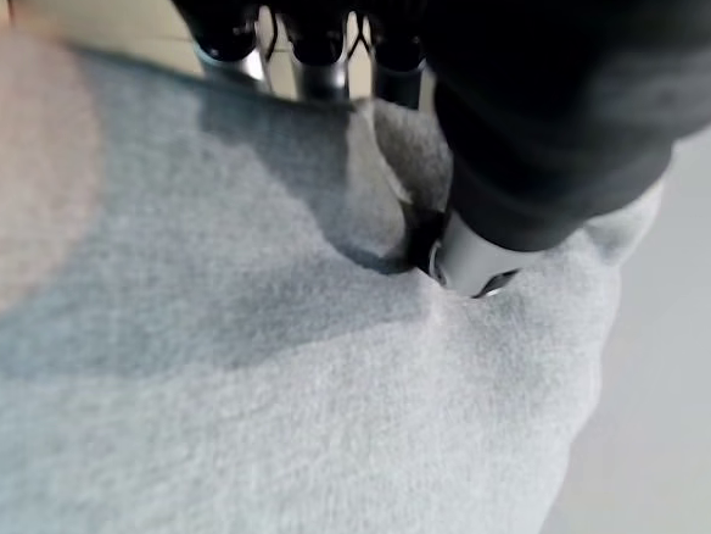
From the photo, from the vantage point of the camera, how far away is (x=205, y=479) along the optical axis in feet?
0.260

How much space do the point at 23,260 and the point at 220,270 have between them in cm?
3.4

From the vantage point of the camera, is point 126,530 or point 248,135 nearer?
point 126,530

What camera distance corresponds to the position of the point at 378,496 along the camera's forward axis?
96 millimetres

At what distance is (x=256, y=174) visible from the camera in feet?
0.323

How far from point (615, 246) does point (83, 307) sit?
0.144 m

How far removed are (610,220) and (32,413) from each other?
148 millimetres

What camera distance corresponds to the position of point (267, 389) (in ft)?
0.294

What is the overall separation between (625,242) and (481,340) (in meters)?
0.058

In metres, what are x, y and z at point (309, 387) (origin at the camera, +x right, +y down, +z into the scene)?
(-0.011, 0.030, 0.094)

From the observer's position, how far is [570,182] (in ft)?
0.215

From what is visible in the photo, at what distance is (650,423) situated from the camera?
19.14 inches

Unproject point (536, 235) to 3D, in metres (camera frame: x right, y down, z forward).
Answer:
(0.040, -0.007, 0.083)

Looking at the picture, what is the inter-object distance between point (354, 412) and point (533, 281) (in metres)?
0.070

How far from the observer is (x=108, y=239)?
82 millimetres

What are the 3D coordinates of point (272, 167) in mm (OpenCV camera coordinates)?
(-21, -25, 100)

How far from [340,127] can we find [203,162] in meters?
0.039

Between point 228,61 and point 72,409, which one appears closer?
point 72,409

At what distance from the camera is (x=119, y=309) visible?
0.260 ft

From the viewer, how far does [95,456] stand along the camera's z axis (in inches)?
2.80

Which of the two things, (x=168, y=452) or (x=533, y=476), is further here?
(x=533, y=476)
